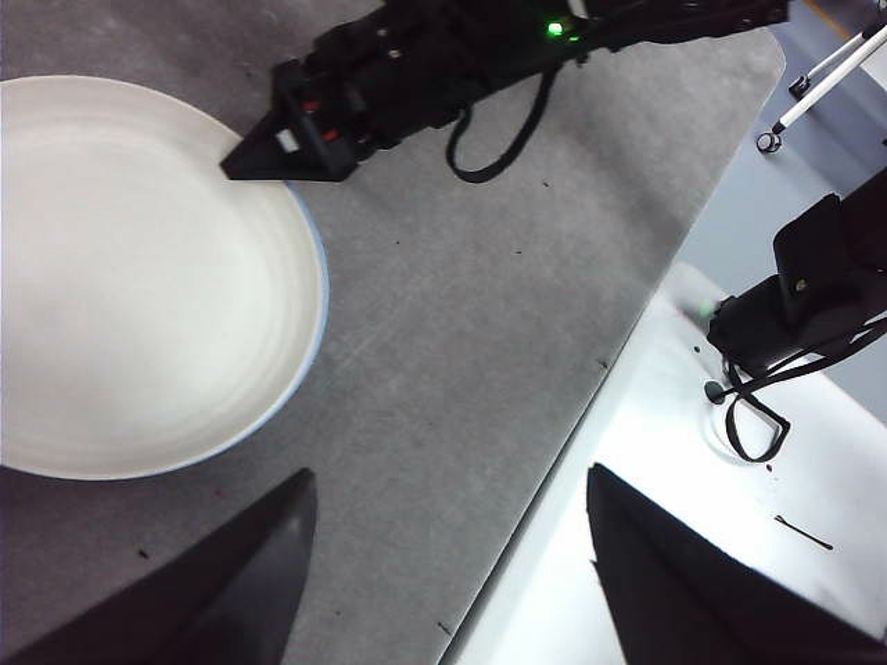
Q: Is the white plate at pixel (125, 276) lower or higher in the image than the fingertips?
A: In the image, the white plate at pixel (125, 276) appears higher than the fingertips.
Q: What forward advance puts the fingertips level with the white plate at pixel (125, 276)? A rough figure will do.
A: 20 cm in the pointing direction.
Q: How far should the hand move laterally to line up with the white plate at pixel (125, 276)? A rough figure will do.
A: I'd say 17 cm left.
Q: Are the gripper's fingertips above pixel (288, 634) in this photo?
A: Yes.
